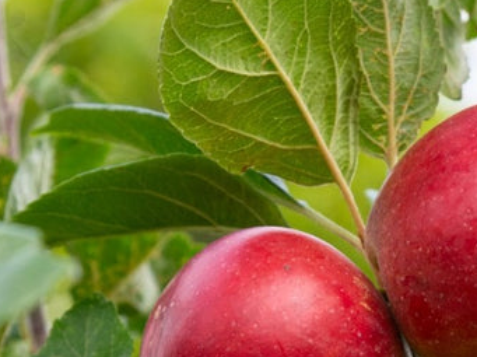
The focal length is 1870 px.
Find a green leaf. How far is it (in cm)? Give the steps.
Position in the image: (148, 200)
Edge pixels: (14, 217), (263, 198)
Span in pixels = √((263 - 14)² + (217 - 198)²) = 250 px
True span ≈ 6.9 cm
Distance = focal length · true span / span in pixels = 1870 · 6.9 / 250 = 51.6 cm
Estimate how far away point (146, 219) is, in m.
0.521
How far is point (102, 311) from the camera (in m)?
0.521
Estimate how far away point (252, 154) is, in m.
0.498
